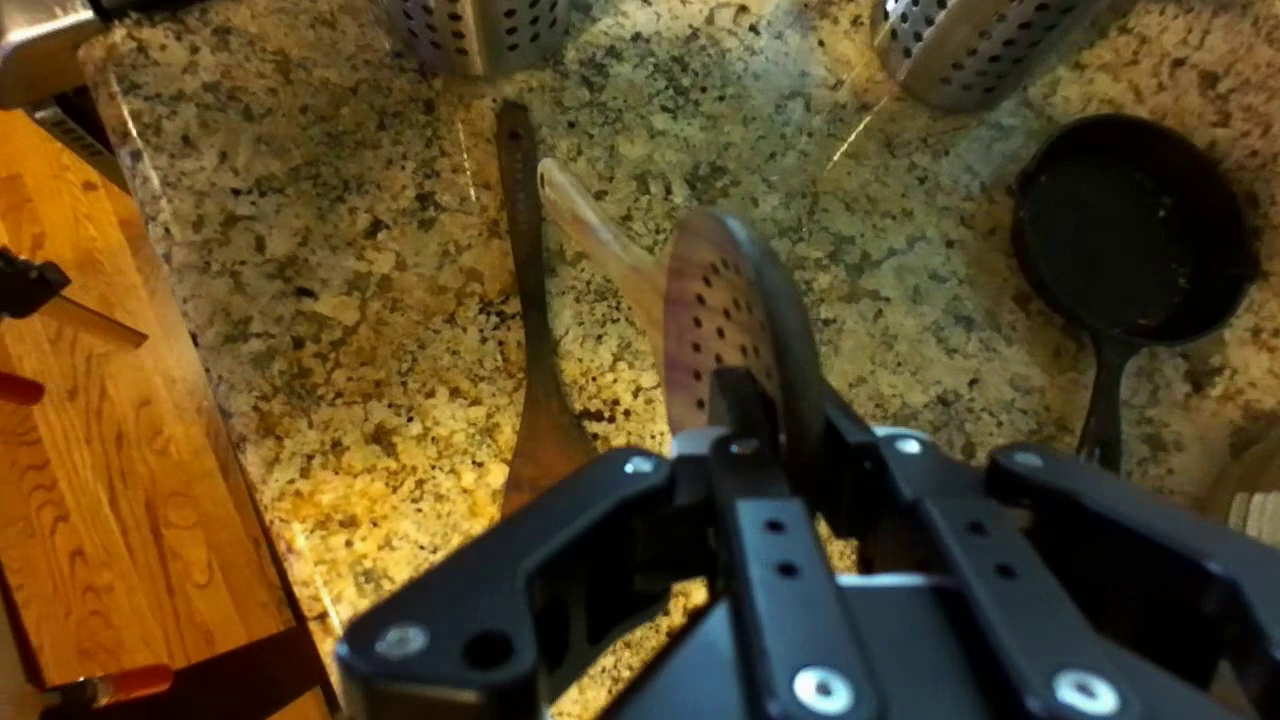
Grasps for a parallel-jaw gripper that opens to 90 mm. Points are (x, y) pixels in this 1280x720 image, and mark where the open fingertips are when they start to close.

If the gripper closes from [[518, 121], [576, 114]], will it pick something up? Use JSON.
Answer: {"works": false, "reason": "finger_hits_object"}

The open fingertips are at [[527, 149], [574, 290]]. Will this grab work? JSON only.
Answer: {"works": false, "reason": "slips"}

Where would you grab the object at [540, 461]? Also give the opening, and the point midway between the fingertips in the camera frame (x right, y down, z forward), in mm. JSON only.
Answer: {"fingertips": [[556, 248], [619, 247]], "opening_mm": 33, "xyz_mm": [-29, -59, 380]}

